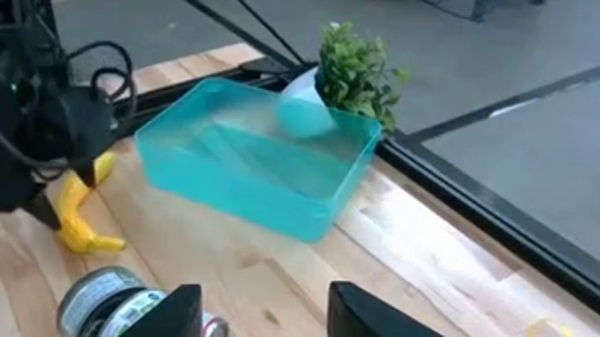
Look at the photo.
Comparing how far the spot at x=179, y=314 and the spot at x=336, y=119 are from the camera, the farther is the spot at x=336, y=119.
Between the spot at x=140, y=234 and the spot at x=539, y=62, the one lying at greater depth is the spot at x=539, y=62.
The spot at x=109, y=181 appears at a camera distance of 68 centimeters.
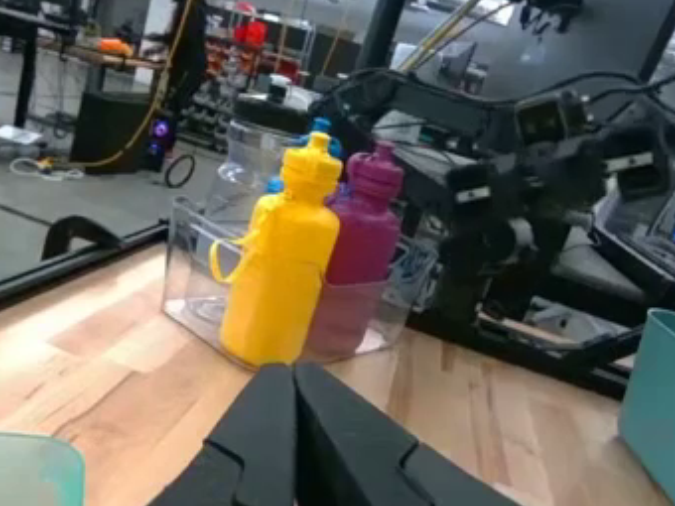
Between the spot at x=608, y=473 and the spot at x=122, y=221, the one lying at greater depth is the spot at x=122, y=221.
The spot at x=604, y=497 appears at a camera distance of 53 centimeters.
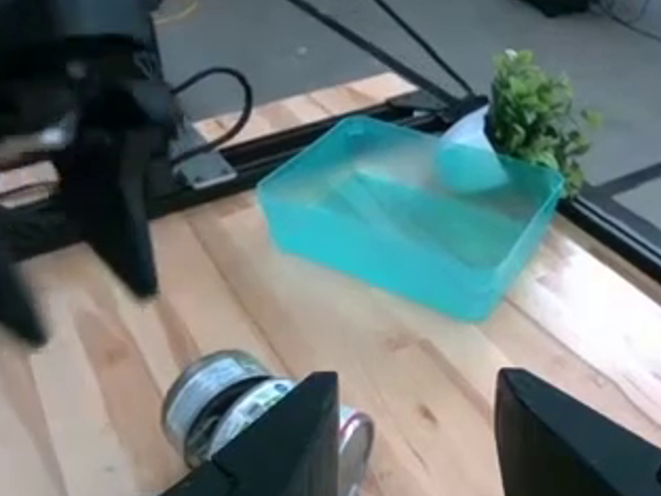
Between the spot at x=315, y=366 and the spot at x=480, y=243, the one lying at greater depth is the spot at x=480, y=243.
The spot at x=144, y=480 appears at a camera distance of 49 centimeters.
